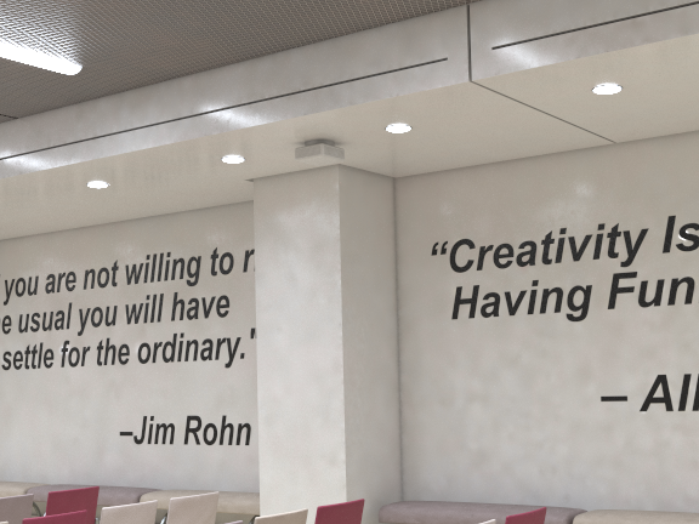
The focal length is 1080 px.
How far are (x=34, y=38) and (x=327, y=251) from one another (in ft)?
10.1

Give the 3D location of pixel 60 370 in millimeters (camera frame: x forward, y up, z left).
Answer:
(12883, -1292, 3418)

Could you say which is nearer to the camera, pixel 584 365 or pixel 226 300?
pixel 584 365

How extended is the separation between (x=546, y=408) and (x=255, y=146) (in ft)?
10.7

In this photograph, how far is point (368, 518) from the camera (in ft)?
30.7

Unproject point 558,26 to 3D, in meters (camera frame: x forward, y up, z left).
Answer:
(6.56, 1.43, -1.27)

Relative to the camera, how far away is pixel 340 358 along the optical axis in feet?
30.5

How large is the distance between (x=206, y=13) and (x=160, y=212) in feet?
16.2

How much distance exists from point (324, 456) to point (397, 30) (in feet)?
12.7

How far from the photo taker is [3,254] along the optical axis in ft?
44.9

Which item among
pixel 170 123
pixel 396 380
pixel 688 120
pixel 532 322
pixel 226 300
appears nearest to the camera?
pixel 688 120

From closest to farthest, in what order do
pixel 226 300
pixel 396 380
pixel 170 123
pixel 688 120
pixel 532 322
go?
pixel 688 120, pixel 170 123, pixel 532 322, pixel 396 380, pixel 226 300

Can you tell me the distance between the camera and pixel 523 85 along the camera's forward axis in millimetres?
7029

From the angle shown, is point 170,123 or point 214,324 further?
point 214,324

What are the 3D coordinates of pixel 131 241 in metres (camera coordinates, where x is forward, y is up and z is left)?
(12.28, 0.22, 2.44)

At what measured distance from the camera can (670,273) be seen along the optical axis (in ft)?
27.7

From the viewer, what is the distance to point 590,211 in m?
8.92

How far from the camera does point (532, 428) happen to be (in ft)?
29.8

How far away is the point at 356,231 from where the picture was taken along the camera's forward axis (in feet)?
31.5

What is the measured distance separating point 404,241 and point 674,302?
8.75ft

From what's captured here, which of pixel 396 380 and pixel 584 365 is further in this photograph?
pixel 396 380

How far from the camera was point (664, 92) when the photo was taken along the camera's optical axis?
7.25 meters

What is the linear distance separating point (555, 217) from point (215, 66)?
308 cm
